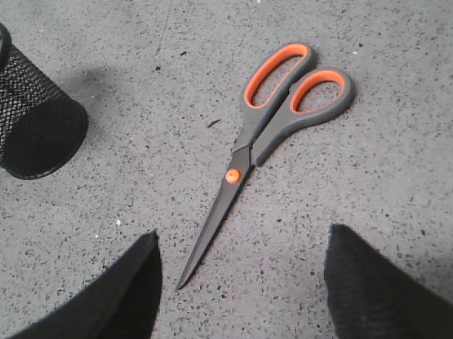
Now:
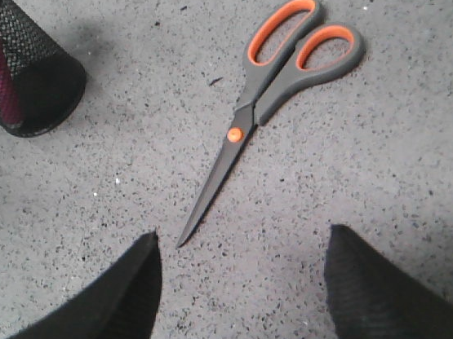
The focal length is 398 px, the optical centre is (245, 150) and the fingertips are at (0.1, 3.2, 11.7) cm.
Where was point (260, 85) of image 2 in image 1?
[257, 127]
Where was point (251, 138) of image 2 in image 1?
[249, 179]
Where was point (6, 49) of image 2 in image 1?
[11, 96]
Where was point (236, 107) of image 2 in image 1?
[233, 148]
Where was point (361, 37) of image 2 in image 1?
[352, 80]
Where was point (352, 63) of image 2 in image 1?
[343, 106]
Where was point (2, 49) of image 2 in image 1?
[8, 96]
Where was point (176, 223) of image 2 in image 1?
[176, 265]
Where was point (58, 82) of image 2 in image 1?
[61, 126]
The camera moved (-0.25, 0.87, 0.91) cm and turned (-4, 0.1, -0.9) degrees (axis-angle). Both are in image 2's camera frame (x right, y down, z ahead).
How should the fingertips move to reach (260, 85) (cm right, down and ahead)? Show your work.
In image 1: (257, 127)
Lens distortion: small
With the camera's turn undone = (257, 127) rotated by (4, -0.1, 0.9) degrees = (257, 99)
Shift in y = 99 - 85 = 14 px
Pixels from centre = 99 - 150 = -51 px
Depth = (focal length * move down - pixels from centre * move ahead) / shift = (398 * 0.87 - (-51) * 0.91) / 14 = (346.26 - (-46.41)) / 14 = 392.67 / 14 = 28.0 cm
Right of the camera = (x - centre x) * depth / focal length = (260 - 245) * 28.0 / 398 = 1.1 cm
Down from the camera = (y - centre y) * depth / focal length = (85 - 150) * 28.0 / 398 = -4.6 cm
Offset = (right, down, depth) - fingertips = (1.1, -4.6, 28.0) - (0.1, 3.2, 11.7) = (1.0, -7.8, 16.3) cm
Between the fingers? no
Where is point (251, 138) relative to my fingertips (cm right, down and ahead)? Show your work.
In image 1: (249, 179)
Lens distortion: small
With the camera's turn undone = (249, 179) rotated by (4, -0.1, 0.9) degrees = (248, 151)
Shift in y = 151 - 138 = 13 px
Pixels from centre = 151 - 150 = 1 px
Depth = (focal length * move down - pixels from centre * move ahead) / shift = (398 * 0.87 - 1 * 0.91) / 13 = (346.26 - 0.91) / 13 = 345.35 / 13 = 26.6 cm
Right of the camera = (x - centre x) * depth / focal length = (251 - 245) * 26.6 / 398 = 0.4 cm
Down from the camera = (y - centre y) * depth / focal length = (138 - 150) * 26.6 / 398 = -0.8 cm
Offset = (right, down, depth) - fingertips = (0.4, -0.8, 26.6) - (0.1, 3.2, 11.7) = (0.3, -4.0, 14.9) cm
Between the fingers? no
